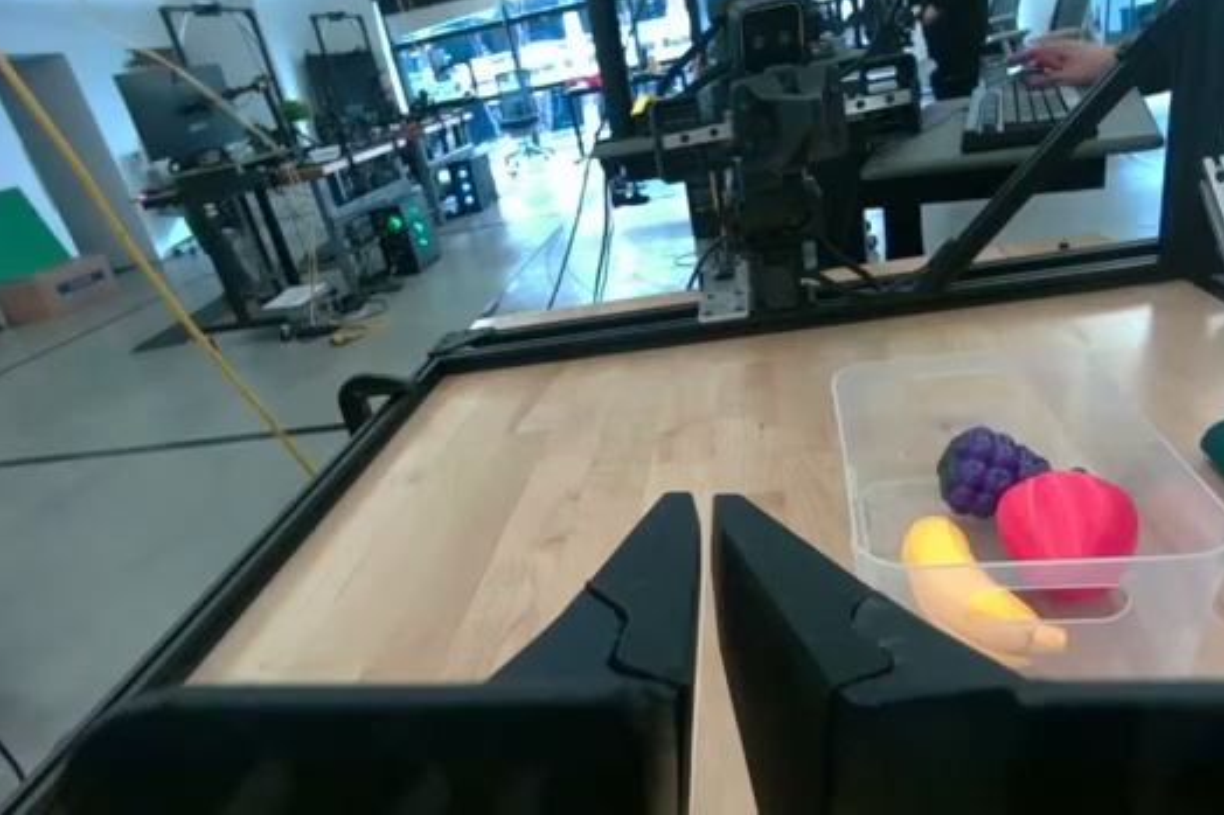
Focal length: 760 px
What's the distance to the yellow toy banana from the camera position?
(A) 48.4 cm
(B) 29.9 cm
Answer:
(B)
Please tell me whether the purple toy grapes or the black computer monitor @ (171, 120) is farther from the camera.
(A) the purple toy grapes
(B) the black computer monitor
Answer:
(B)
